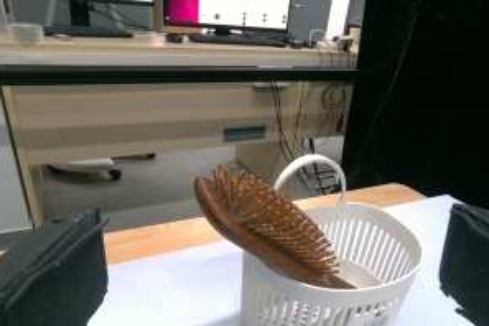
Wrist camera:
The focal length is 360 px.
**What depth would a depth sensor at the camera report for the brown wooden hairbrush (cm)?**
It's 23.4 centimetres away.

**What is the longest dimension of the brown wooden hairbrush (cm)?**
close to 12.8 centimetres

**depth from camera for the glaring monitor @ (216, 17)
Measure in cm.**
I'd estimate 162.7 centimetres.

